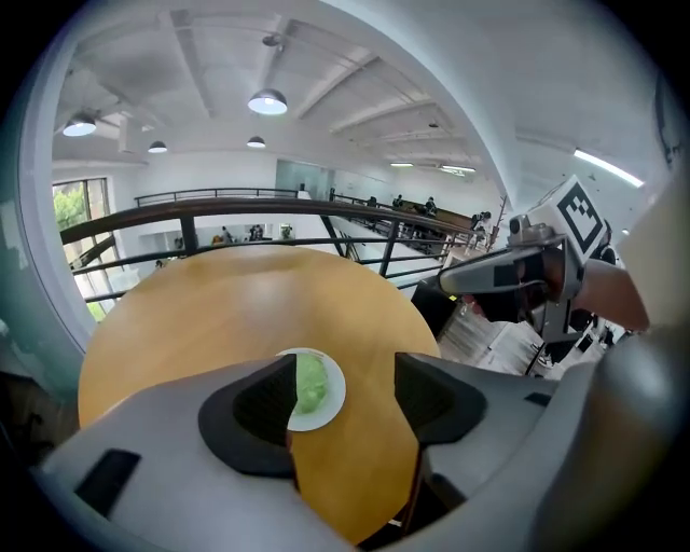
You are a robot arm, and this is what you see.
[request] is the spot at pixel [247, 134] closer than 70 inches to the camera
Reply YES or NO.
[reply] NO
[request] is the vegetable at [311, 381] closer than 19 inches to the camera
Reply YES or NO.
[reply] YES
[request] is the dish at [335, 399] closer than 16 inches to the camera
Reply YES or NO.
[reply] YES
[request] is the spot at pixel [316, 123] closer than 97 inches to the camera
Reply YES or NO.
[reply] NO
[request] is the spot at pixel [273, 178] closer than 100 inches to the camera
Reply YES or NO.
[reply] NO
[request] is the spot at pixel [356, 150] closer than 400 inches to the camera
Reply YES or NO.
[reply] YES
